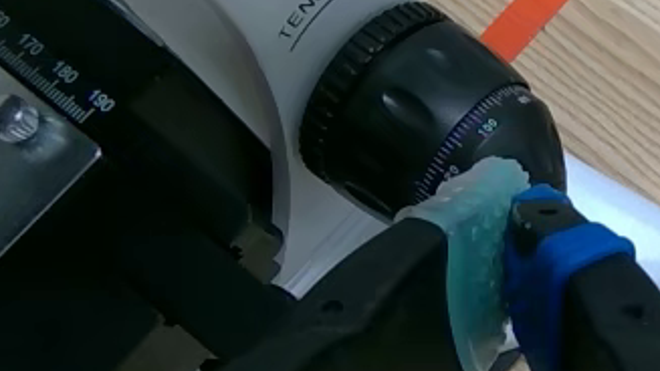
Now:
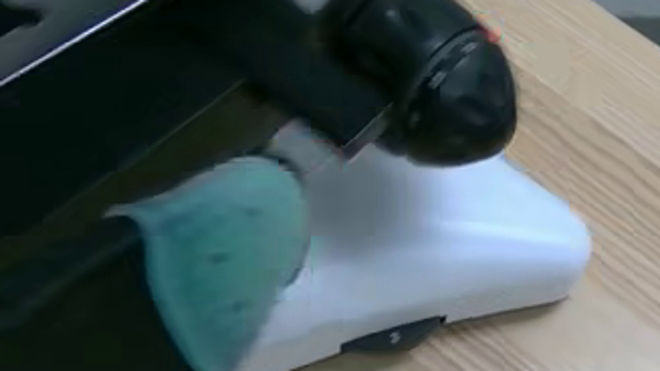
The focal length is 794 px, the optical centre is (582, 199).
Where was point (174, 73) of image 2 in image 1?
[90, 310]
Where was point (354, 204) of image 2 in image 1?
hidden
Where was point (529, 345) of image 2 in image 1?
hidden
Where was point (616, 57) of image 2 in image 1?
out of view
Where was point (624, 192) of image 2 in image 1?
out of view
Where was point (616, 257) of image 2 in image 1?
out of view
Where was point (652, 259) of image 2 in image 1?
out of view
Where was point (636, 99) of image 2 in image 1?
out of view
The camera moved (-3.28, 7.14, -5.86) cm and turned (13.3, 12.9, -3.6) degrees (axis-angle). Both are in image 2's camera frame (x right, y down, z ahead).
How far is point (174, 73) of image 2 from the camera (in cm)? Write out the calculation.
Match in image 1: (90, 310)
Lens distortion: too large to triangulate
Estimated depth ~ 17.1 cm
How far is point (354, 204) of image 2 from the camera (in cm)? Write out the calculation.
Match in image 1: hidden, so can't triangulate
Estimated depth ~ 30.9 cm
